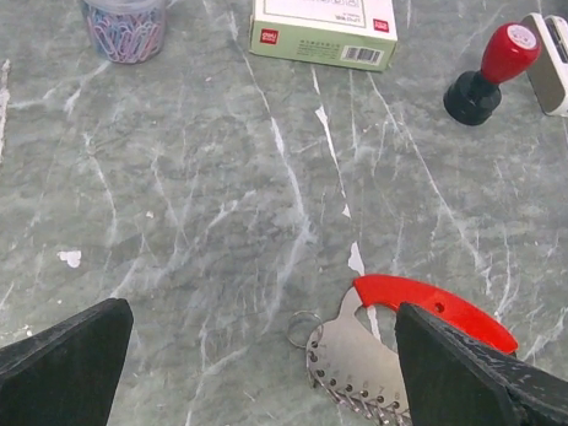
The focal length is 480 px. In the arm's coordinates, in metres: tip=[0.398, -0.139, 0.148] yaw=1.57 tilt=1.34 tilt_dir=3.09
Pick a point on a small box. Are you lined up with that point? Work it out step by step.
Small box: pixel (304, 21)
Going straight down, the gripper lands at: (233, 396)
Error right in the picture ≈ 0.033 m
Error up in the picture ≈ 0.263 m
Picture right, in the arm's axes = (cos(yaw), sin(yaw)) = (cos(1.57), sin(1.57)) = (0.001, 1.000)
Picture up, in the arm's axes = (-sin(yaw), cos(yaw)) = (-1.000, 0.001)
Move = error right · picture right + error up · picture up = 0.033 · (0.001, 1.000) + 0.263 · (-1.000, 0.001) = (-0.263, 0.033) m
Target = tip + move = (0.398, -0.139) + (-0.263, 0.033) = (0.135, -0.106) m
Length of the move = √((-0.263)² + 0.033²) = 0.265 m
Lined up (within 0.02 m)? 0.265 ≥ 0.02, so no
